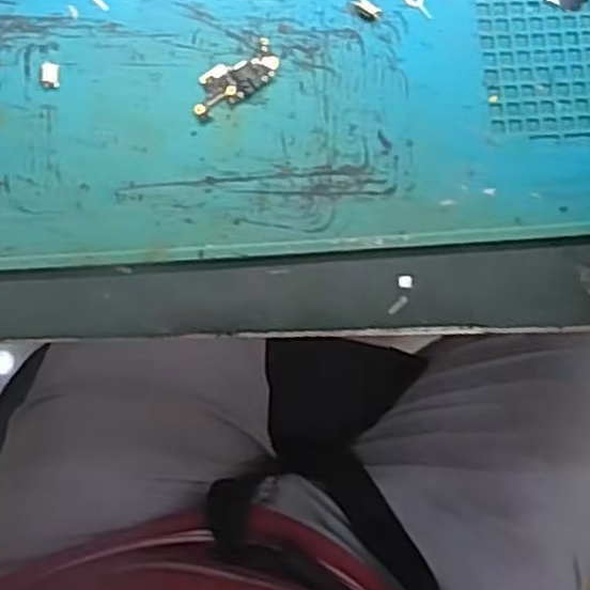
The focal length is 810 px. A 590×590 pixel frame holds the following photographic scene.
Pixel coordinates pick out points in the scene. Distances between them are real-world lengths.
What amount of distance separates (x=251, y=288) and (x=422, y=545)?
31.3cm

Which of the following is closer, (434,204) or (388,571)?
(434,204)

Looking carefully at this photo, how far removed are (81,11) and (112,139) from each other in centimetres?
6.1

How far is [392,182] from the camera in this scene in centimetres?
35.5

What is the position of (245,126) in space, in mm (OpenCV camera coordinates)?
(-22, -74, 347)

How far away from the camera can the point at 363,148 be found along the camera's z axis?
1.165 ft

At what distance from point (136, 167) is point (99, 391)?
0.252m

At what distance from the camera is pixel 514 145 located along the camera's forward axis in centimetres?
36.4

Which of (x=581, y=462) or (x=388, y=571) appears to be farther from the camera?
(x=581, y=462)

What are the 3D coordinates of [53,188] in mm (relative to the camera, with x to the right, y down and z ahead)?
(-104, -46, 336)

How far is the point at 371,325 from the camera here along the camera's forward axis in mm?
354

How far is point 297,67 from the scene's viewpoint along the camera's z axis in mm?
352

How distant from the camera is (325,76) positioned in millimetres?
354

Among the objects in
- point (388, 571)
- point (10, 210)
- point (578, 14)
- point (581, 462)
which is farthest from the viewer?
point (581, 462)

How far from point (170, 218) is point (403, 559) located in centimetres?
33.0

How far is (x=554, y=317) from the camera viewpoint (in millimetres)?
366

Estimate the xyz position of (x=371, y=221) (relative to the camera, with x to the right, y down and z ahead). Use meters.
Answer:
(0.033, -0.033, 0.352)

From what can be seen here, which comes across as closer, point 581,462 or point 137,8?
point 137,8

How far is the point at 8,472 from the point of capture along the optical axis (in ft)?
1.797

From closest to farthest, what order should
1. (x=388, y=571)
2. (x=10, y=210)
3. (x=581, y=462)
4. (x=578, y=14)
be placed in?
(x=10, y=210), (x=578, y=14), (x=388, y=571), (x=581, y=462)

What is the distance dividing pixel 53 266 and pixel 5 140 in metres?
0.059

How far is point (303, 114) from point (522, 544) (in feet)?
1.230

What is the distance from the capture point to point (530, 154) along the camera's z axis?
0.365 metres
